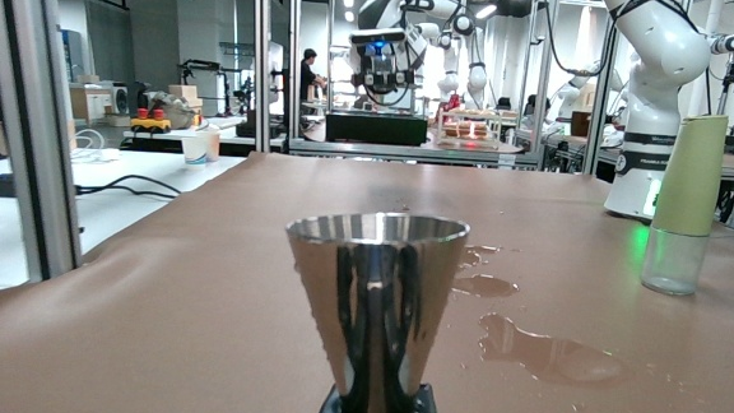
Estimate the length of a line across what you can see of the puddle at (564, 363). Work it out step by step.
Real size ≈ 13.2 cm
Opposite edges: (485, 335), (617, 382)
Apparent size = √((617 − 485)² + (382 − 335)²) = 140 px
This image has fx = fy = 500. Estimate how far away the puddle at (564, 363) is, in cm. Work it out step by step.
Depth = focal length × real size ÷ apparent size = 500 × 13.2 ÷ 140 = 47.1 cm
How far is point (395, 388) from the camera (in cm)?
11.9
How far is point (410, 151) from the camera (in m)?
2.272
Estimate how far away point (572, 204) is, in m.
1.229
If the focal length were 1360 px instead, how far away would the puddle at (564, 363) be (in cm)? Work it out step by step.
Depth = focal length × real size ÷ apparent size = 1360 × 13.2 ÷ 140 = 128.2 cm
